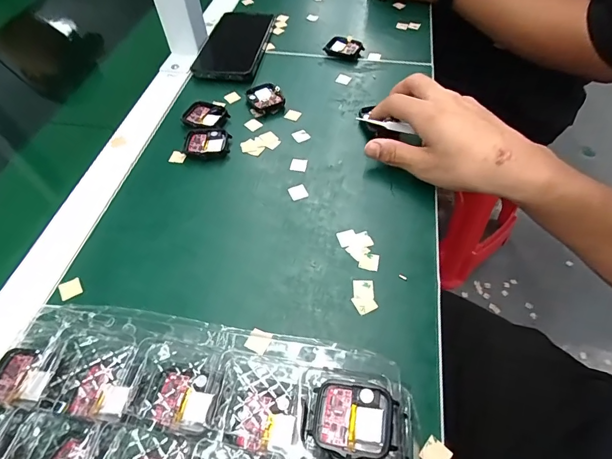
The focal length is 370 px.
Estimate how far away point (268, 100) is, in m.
0.424
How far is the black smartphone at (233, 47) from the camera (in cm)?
49.6
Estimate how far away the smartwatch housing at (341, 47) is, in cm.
48.8
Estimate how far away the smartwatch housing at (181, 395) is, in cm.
23.3
